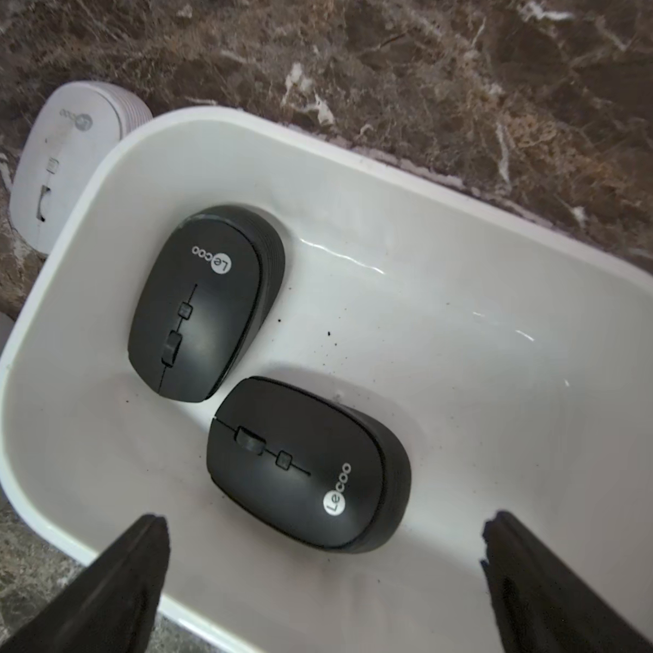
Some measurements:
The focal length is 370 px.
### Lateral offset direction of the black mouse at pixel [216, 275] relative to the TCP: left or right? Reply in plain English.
For alignment with the black mouse at pixel [216, 275], the direction of travel is left.

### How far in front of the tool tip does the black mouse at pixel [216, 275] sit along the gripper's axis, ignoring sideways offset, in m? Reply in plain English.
Measured along the approach axis, the fingertips are short of the black mouse at pixel [216, 275] by 0.102 m.

